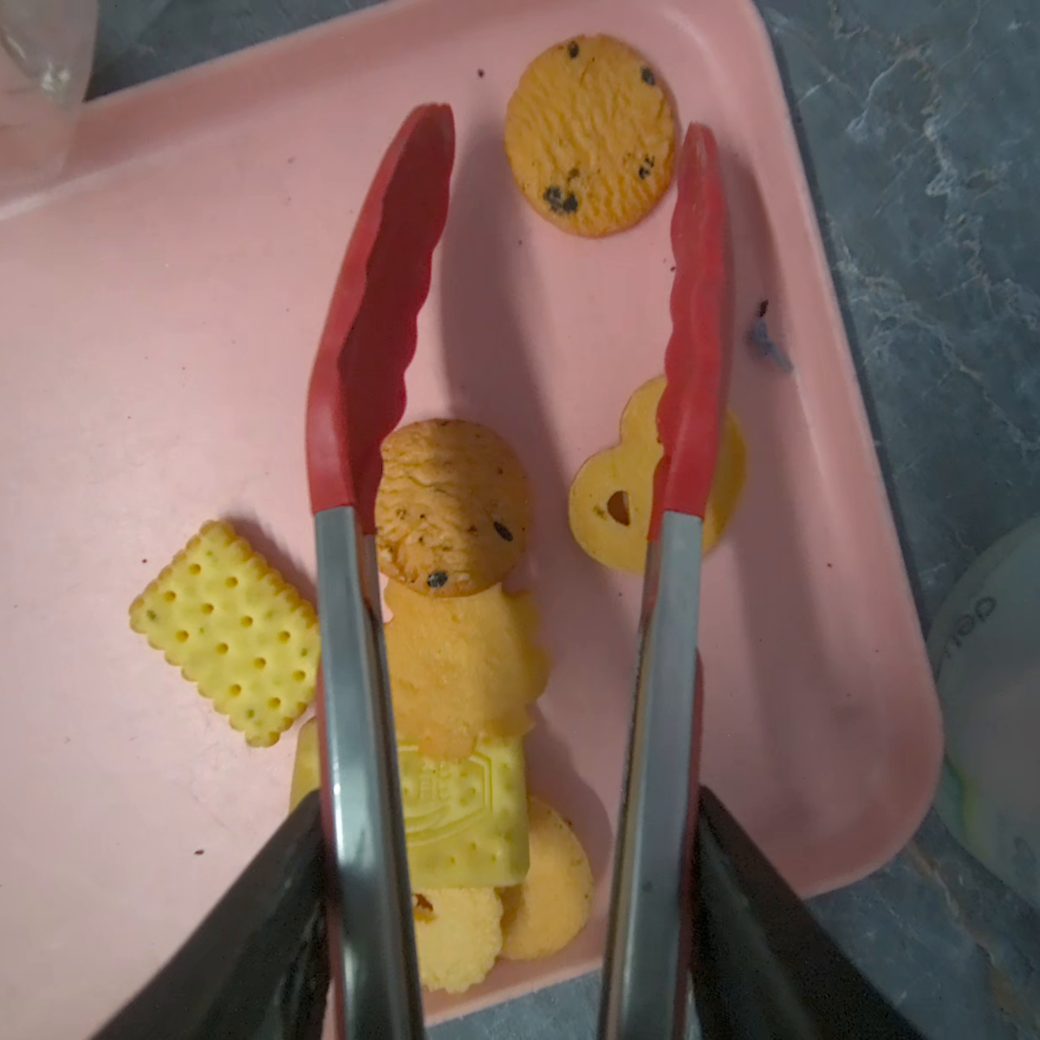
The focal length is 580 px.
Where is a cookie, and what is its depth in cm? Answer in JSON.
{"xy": [591, 110], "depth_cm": 14.0}
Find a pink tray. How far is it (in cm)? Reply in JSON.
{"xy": [31, 362], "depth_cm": 14.6}
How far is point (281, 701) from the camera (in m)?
0.144
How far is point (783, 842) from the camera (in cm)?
15.5
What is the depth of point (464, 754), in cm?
13.3
